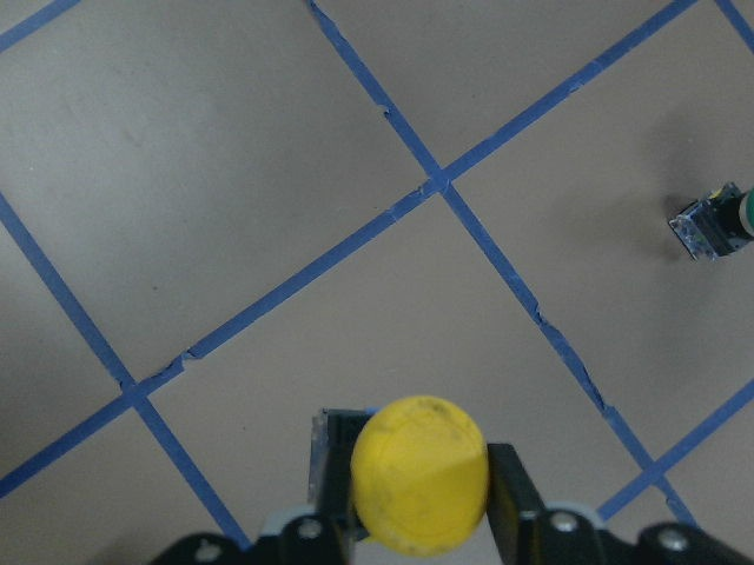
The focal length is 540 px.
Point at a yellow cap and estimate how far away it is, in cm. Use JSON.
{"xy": [420, 471], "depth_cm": 13.7}
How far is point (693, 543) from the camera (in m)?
0.102
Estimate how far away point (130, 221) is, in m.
0.354
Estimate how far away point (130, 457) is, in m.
0.346
